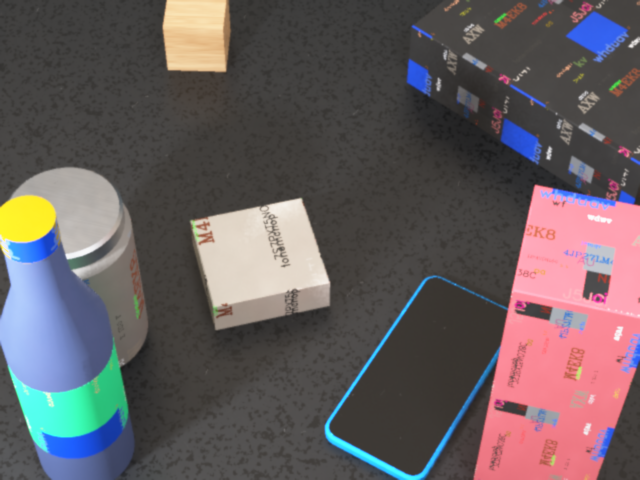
Input: From the camera, how far is the phone at (420,380)? I need it in centimetres. Digits only.
Output: 86.8
Input: Which sits closer to the camera, the box at (260,263) or the bottle at (61,351), in this frame?
Output: bottle
Input: distance from camera to the cube at (197,34)? I need it in centimetres. Digits only.
Output: 101.9
Input: What's the range from the camera to pixel (319,24)? I need it in centimetres. Digits only.
Output: 108.3
